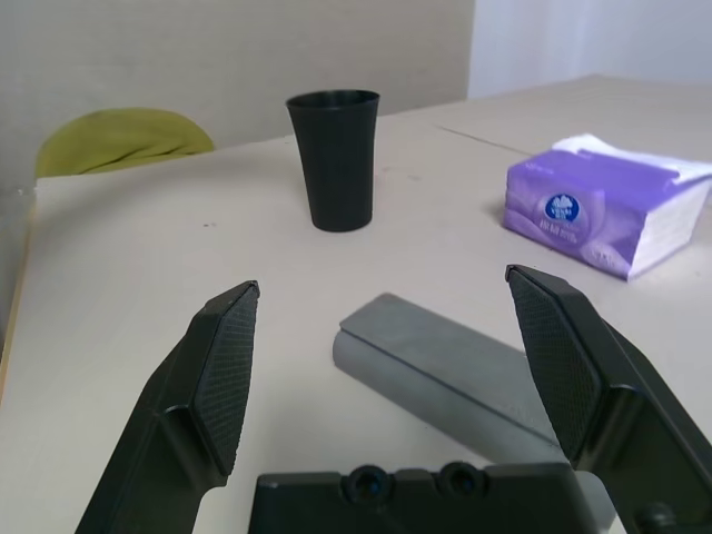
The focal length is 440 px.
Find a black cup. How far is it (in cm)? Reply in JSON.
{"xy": [335, 121], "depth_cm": 35.7}
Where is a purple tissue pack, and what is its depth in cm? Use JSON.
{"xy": [619, 210], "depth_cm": 30.6}
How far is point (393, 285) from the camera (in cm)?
34.1
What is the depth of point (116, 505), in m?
0.064
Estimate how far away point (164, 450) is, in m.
0.077
